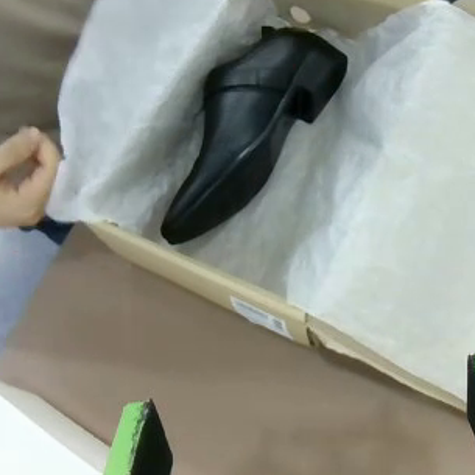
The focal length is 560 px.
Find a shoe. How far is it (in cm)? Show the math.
Pixel: (284, 83)
Edges: (204, 108), (274, 162)
Span in the image = sqrt((274 - 204)^2 + (162 - 108)^2) = 88 px
Physical span ≈ 8.1 cm
Distance = focal length * physical span / span in the image = 560 * 8.1 / 88 = 51.5 cm
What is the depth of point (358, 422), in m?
0.476
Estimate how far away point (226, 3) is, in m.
0.494
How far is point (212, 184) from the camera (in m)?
0.467
